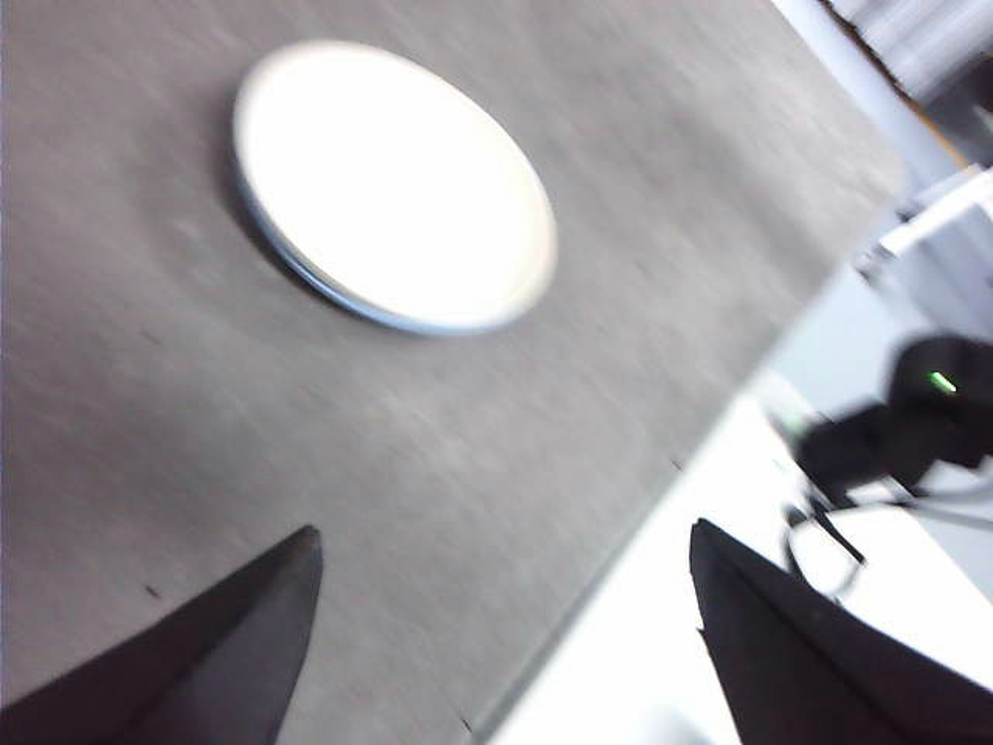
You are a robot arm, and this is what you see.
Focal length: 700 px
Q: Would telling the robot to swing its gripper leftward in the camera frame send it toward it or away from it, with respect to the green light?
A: away from it
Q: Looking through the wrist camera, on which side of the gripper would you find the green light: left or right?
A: right
